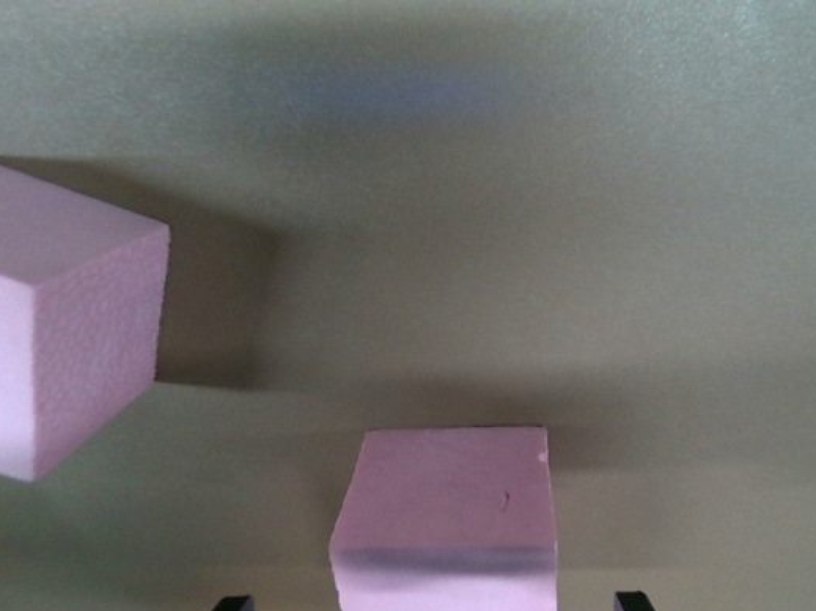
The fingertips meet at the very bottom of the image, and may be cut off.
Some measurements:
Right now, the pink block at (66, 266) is 0.130 meters from the gripper tips.
